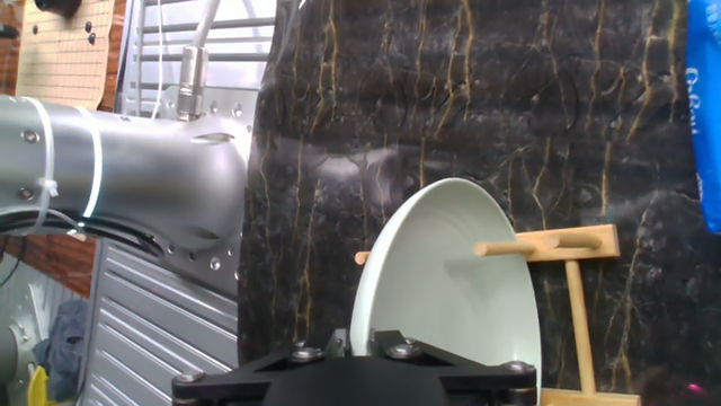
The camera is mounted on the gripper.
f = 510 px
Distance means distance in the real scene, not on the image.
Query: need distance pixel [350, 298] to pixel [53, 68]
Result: 98.1 centimeters
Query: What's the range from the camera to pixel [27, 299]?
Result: 113.5 centimeters
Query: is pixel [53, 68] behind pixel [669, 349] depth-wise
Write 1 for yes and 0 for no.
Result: 1
